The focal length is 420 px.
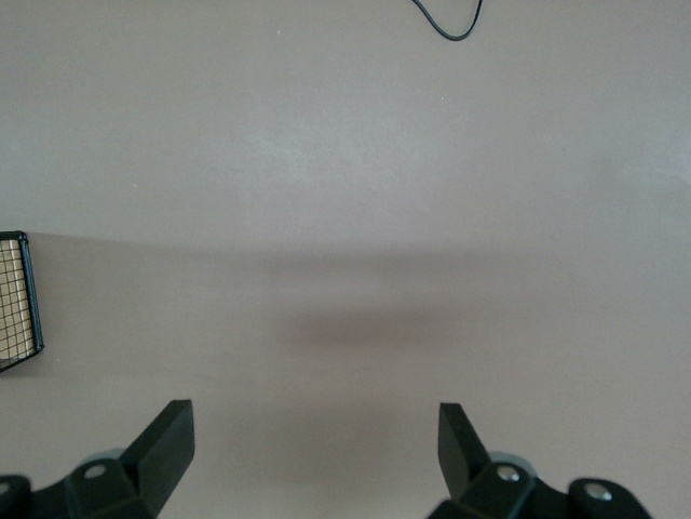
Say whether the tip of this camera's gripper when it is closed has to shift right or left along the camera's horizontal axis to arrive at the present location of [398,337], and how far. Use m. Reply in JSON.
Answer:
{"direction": "right", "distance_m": 0.076}

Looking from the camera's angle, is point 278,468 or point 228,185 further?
point 278,468

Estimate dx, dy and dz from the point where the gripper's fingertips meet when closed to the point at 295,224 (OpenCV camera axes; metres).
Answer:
(-0.055, -0.105, 0.356)

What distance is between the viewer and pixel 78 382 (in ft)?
1.788

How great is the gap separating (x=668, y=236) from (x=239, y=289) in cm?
55.1

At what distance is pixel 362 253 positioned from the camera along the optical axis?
1.724 feet

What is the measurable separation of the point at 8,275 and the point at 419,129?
1.737 feet

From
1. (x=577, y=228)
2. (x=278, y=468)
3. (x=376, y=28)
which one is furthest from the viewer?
(x=278, y=468)

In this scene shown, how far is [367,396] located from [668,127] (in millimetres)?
505

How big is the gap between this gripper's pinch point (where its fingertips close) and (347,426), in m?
0.424

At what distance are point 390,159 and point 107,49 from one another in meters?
0.359

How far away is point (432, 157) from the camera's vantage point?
20.09 inches

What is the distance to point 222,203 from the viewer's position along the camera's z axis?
515mm

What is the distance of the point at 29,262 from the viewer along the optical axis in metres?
0.519

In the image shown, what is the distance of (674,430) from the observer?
564mm

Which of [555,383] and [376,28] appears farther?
[555,383]

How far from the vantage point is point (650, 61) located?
49.7 cm

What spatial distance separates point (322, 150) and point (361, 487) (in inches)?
17.65

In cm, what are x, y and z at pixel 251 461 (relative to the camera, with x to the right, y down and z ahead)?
(-13.1, 26.9, 56.0)

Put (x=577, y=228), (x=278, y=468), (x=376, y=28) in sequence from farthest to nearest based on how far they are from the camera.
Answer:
(x=278, y=468) > (x=577, y=228) > (x=376, y=28)

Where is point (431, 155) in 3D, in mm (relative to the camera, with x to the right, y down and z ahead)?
(101, -129, 510)

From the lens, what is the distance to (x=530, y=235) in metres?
0.525

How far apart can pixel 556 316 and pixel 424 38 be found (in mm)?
383

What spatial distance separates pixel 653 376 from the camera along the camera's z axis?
553 millimetres

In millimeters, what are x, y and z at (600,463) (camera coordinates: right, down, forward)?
(347, 277, 568)

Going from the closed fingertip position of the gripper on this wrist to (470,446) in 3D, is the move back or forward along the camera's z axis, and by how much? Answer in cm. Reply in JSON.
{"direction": "back", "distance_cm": 4.6}

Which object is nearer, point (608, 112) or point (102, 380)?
point (608, 112)
